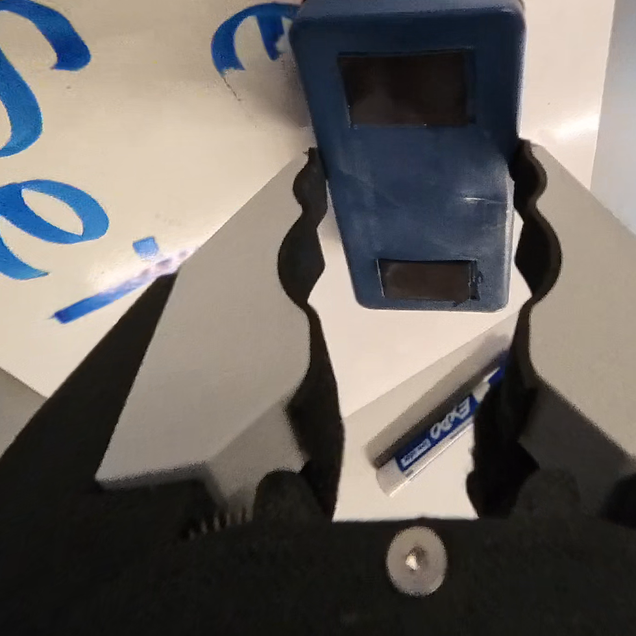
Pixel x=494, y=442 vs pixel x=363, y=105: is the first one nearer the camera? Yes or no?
no
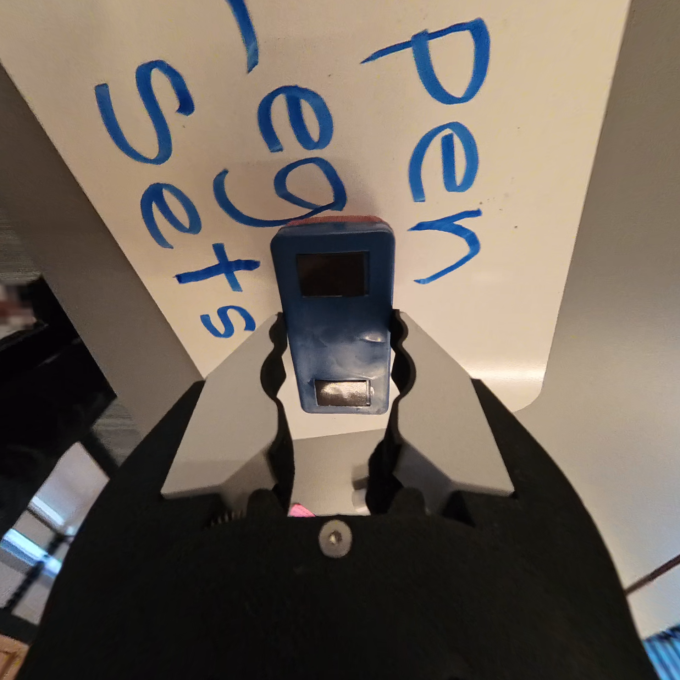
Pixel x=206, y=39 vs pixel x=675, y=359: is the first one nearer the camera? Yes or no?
yes
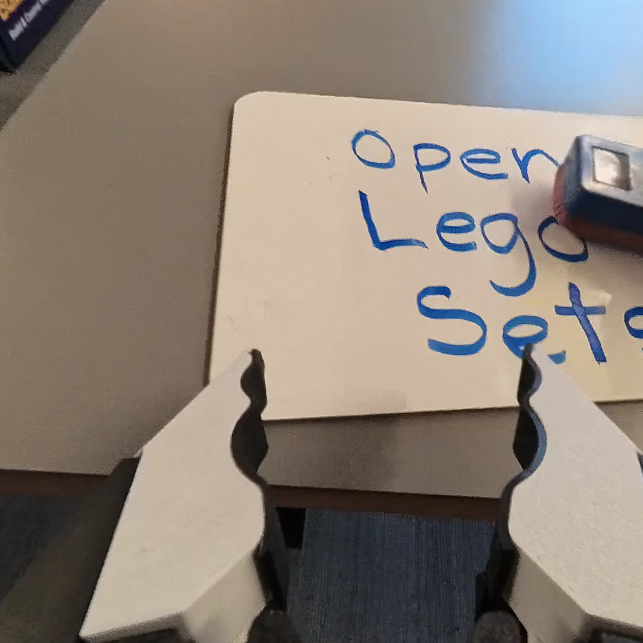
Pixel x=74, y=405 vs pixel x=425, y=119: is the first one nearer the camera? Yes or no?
yes
